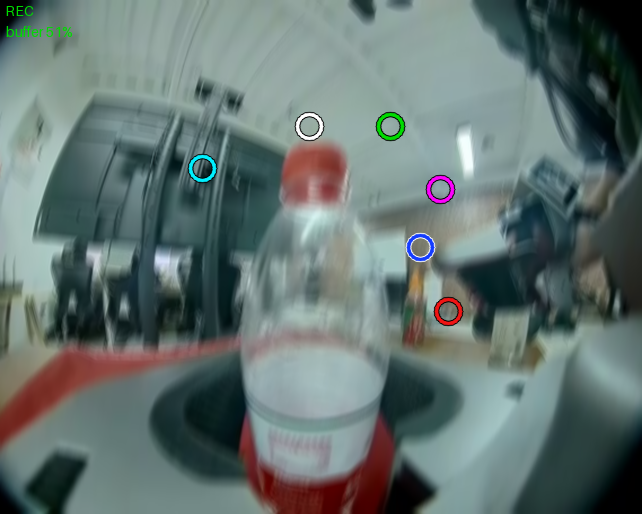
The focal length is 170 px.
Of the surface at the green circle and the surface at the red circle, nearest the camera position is the surface at the green circle.
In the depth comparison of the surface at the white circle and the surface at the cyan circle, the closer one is the surface at the cyan circle.
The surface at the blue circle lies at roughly 365 cm from the camera.
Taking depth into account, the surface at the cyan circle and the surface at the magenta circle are 442 cm apart.
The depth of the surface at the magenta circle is 337 cm.
